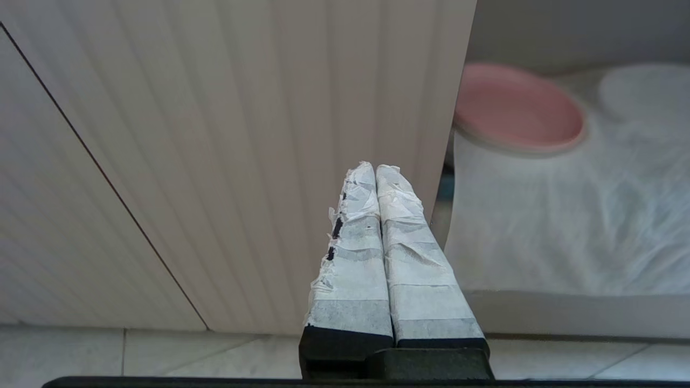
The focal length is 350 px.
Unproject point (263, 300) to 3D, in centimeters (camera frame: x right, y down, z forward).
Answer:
(-14.1, 17.6, 59.0)

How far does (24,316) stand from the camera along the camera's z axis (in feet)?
2.332

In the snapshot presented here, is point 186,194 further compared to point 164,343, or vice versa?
point 164,343

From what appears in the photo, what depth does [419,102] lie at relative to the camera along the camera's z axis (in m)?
0.324

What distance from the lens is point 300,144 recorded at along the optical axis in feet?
1.185

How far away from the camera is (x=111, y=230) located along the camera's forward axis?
0.479 m

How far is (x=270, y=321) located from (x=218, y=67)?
481 mm

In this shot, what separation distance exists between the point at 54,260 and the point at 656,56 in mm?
1062

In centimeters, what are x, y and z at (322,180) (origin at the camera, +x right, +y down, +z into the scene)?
(-2.7, -1.8, 39.7)

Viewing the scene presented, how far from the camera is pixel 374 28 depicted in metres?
0.280

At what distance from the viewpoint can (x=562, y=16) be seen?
1.896 ft

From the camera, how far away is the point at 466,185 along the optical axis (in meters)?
0.436

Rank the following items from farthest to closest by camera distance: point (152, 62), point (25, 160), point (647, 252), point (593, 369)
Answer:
point (593, 369), point (647, 252), point (25, 160), point (152, 62)

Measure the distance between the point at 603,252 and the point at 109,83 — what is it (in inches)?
24.65

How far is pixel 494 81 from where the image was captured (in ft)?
1.739

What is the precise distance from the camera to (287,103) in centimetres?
32.9

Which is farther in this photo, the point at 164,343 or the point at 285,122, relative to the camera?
the point at 164,343

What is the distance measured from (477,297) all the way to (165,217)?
49.4 centimetres

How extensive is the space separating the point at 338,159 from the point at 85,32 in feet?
0.808

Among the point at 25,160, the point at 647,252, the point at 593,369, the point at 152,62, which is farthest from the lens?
the point at 593,369

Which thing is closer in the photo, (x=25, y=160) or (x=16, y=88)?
(x=16, y=88)

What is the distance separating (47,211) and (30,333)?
490mm

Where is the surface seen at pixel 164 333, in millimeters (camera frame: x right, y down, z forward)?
(-381, 286, 726)
